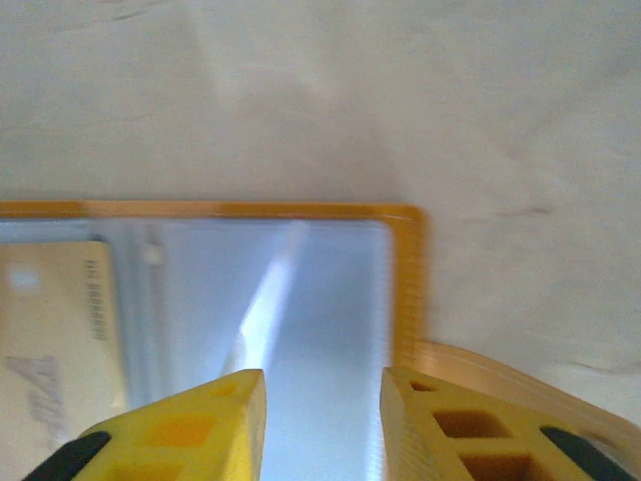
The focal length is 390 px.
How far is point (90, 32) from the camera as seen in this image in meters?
0.111

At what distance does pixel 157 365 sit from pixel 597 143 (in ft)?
0.453

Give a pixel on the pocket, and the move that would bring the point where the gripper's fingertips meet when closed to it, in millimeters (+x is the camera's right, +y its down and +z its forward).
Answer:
[300, 301], offset (-6, -18, 18)

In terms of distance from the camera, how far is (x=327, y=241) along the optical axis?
0.108 meters

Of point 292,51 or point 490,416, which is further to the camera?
point 292,51

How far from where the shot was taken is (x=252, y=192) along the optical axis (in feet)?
0.374

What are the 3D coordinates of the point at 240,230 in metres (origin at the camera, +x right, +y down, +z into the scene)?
(-0.021, -0.003, 0.109)

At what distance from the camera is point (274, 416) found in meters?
0.117

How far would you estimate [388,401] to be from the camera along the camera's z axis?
0.084m

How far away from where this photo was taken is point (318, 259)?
0.108 m

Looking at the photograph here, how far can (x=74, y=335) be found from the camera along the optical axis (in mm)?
121

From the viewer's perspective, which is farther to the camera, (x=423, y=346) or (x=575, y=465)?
(x=423, y=346)

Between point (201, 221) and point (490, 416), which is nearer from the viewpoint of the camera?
point (490, 416)

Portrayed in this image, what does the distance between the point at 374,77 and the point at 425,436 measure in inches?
3.40

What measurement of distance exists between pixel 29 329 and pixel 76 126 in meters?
0.065

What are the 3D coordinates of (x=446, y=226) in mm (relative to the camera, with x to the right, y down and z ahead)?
(36, -4, 110)

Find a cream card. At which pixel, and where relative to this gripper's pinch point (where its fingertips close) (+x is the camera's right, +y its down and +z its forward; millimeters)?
(51,331), offset (-84, -7, 28)

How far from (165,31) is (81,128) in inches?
1.50

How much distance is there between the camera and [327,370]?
11.3cm
